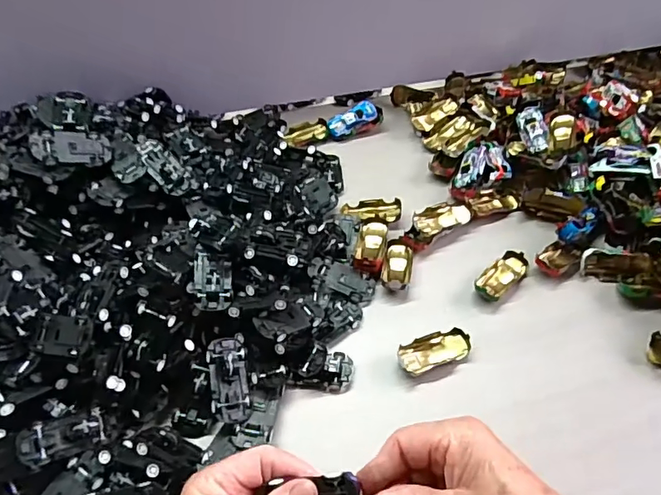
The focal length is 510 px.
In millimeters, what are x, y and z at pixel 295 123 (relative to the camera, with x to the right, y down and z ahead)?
(-43, -155, 643)

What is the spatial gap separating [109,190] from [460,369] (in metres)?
0.361

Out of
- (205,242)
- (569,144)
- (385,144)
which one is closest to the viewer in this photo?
(205,242)

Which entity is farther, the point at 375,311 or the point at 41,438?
the point at 375,311

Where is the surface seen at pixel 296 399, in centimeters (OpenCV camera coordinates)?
(-2.8, 12.6, 42.6)

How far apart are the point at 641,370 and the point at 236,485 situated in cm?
33.3

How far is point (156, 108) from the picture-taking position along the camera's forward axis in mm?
553

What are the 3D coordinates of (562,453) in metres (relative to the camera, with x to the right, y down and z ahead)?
(0.177, 0.158, 0.377)

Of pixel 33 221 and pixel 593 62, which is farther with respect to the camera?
pixel 593 62

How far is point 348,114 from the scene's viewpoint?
61.8cm

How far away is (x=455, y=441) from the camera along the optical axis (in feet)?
0.885

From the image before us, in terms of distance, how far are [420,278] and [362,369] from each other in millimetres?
112

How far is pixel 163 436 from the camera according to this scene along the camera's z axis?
15.75 inches

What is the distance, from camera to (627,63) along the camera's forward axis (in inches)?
25.92

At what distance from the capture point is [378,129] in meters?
0.629

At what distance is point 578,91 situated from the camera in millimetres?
569

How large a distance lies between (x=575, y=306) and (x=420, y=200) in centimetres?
19.3

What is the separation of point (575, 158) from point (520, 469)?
393 millimetres

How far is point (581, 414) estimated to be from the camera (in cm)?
39.0

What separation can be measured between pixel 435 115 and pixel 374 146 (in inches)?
3.38

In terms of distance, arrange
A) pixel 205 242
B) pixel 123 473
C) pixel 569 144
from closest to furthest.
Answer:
pixel 123 473, pixel 205 242, pixel 569 144

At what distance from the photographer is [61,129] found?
0.492 metres

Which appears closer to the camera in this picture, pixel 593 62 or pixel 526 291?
pixel 526 291
